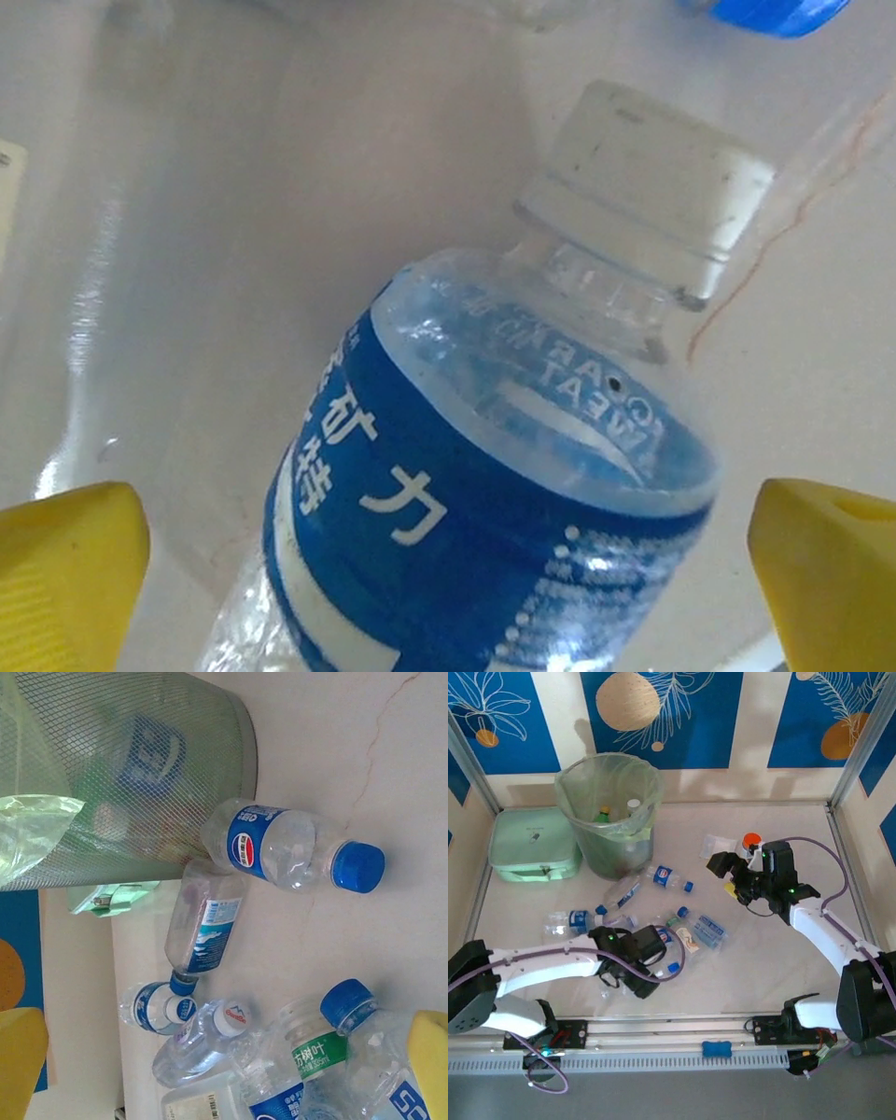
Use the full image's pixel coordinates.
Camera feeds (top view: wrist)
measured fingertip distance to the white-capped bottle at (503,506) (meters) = 0.018
